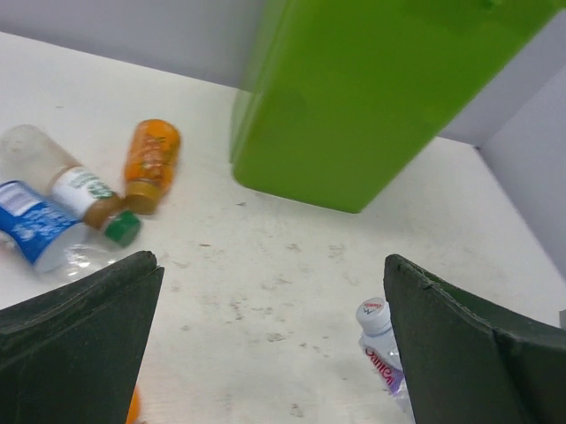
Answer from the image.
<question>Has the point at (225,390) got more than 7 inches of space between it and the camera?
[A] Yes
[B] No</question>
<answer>A</answer>
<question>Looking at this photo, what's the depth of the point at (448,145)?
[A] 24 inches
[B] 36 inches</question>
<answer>B</answer>
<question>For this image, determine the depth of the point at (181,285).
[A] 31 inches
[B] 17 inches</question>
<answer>B</answer>
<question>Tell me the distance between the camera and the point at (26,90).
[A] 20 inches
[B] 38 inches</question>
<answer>A</answer>
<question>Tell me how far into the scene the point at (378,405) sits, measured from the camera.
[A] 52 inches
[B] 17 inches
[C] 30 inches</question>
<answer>B</answer>
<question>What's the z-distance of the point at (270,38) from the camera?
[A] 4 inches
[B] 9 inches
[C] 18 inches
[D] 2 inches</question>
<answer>C</answer>
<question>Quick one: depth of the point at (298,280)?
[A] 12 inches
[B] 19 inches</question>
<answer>B</answer>
